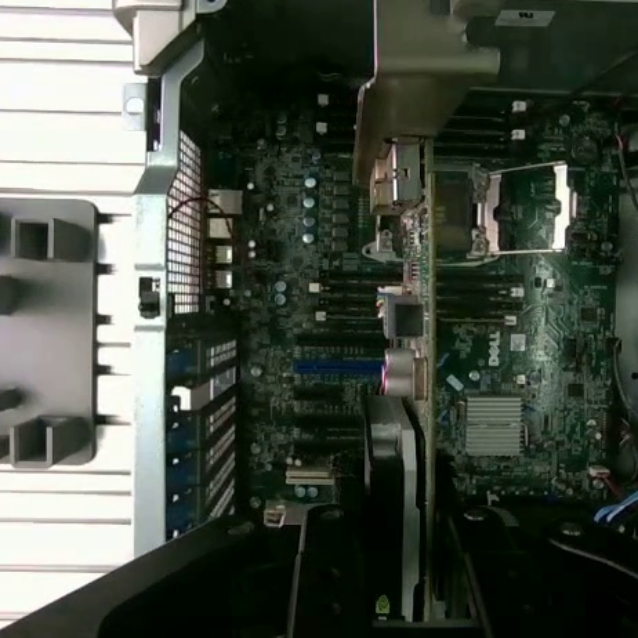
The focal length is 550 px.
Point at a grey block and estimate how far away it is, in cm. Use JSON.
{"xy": [43, 441], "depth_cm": 40.8}
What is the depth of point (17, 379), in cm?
42.4
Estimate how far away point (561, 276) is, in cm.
41.4
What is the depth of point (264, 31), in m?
0.309
